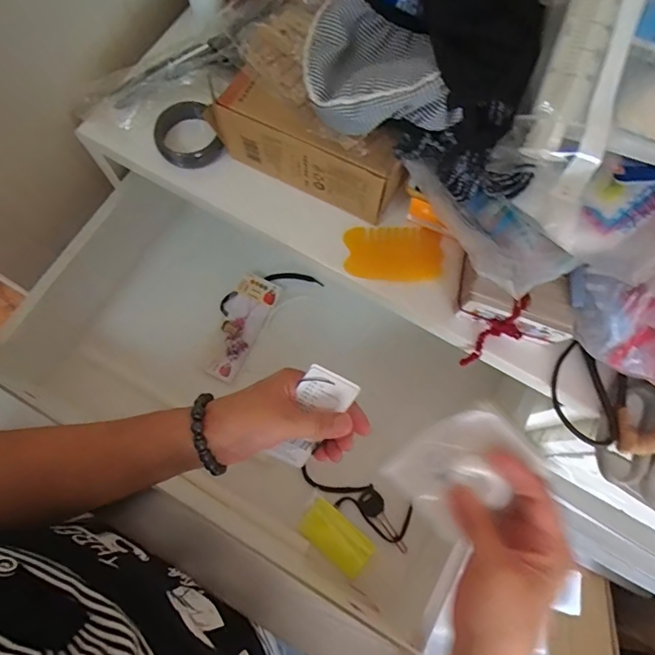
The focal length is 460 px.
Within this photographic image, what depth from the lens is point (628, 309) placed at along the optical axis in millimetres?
323

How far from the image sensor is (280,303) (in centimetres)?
59.5

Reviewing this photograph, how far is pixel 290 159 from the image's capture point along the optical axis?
1.332 feet

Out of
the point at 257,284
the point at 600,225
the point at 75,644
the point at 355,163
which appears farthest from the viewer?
the point at 257,284

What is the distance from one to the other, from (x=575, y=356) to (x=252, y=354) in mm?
369

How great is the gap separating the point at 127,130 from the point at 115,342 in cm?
26.9

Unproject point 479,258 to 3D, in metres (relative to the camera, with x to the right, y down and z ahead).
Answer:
(0.119, -0.054, 0.360)

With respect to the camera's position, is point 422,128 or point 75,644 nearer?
point 75,644

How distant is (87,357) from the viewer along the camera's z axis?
59.4 cm

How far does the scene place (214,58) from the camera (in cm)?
42.4

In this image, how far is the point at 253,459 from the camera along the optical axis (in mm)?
534

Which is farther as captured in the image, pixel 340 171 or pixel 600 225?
pixel 340 171

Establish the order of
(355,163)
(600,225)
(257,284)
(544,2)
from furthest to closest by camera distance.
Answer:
(257,284) > (355,163) > (600,225) > (544,2)

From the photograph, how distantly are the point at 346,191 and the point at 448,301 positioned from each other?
13.6 cm

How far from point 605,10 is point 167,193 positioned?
468 mm

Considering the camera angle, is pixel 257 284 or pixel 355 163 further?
pixel 257 284

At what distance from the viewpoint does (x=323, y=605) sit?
41.5cm

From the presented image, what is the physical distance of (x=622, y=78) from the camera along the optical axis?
284mm

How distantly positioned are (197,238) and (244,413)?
292 mm

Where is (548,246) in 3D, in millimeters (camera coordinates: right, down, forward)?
(167, -61, 349)

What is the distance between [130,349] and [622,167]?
568 mm

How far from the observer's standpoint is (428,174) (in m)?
0.37

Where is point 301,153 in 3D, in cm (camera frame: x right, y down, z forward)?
(-2.3, -14.8, 39.4)
